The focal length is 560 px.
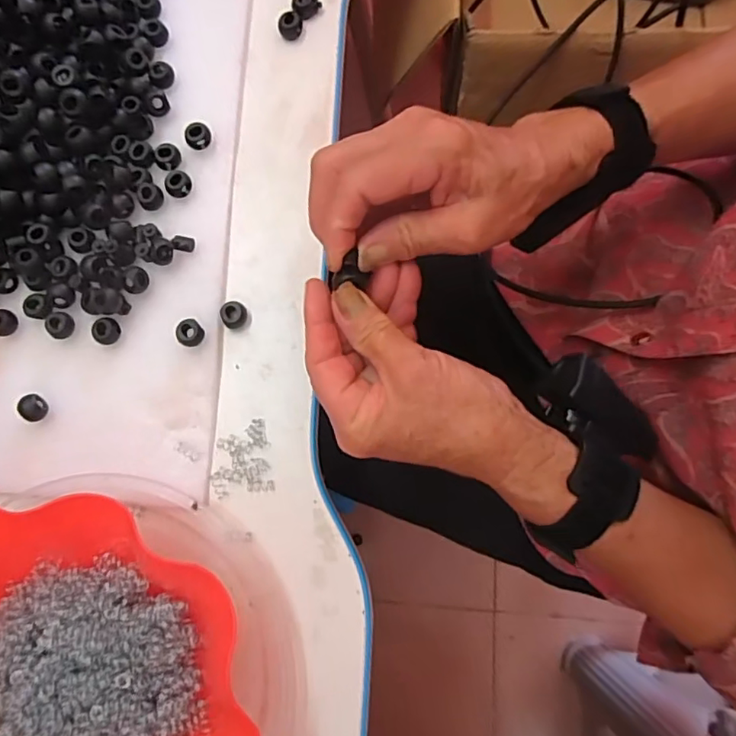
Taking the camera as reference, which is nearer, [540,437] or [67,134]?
[540,437]

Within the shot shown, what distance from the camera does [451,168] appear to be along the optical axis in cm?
25.8

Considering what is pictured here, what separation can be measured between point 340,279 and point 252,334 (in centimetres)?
10.3

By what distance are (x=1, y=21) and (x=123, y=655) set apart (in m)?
0.40

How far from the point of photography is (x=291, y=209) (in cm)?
37.7

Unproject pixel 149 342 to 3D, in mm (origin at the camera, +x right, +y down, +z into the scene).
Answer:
(-144, -17, 353)

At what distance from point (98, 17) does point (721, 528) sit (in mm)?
495

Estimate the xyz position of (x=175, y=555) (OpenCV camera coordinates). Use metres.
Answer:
(-0.123, 0.117, 0.343)

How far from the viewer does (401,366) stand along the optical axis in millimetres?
271

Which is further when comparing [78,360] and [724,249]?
[78,360]

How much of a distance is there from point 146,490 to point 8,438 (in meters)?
0.10

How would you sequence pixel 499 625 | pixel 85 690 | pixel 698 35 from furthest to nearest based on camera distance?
1. pixel 499 625
2. pixel 698 35
3. pixel 85 690

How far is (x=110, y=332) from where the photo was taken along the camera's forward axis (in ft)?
1.15

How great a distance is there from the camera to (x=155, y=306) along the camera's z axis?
35.5 centimetres

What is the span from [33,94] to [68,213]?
7.6cm

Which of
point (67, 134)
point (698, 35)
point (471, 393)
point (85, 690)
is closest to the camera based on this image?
point (471, 393)

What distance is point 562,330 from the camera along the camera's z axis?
45.3 cm

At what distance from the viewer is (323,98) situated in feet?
1.30

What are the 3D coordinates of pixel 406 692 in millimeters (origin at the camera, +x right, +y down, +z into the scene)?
(61, 554, 974)

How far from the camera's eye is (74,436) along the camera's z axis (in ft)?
1.12

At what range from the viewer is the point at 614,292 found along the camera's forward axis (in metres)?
0.42

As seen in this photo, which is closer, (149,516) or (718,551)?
(718,551)

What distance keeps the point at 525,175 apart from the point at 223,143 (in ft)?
0.72
